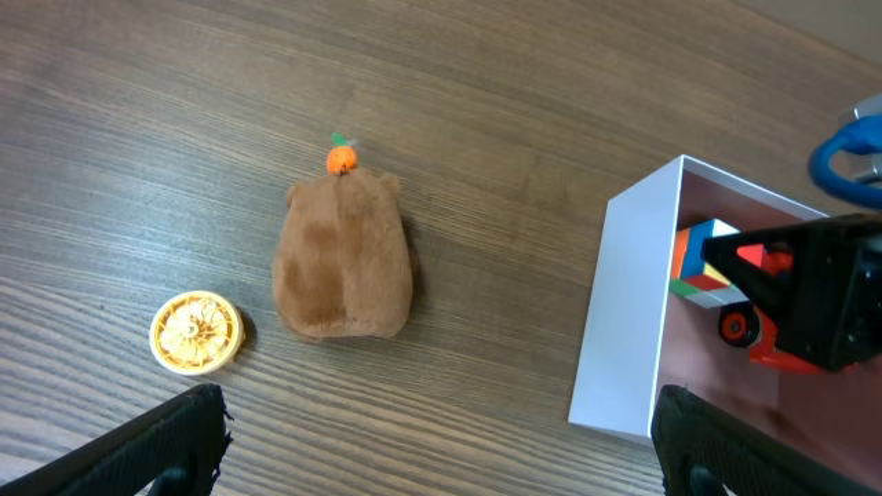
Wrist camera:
- To end up at the small yellow disc, should the brown plush toy be nudged left or right?
- Left
- The small yellow disc doesn't move. Which direction in the frame, up or down, does the brown plush toy have to travel to reach it?
- Down
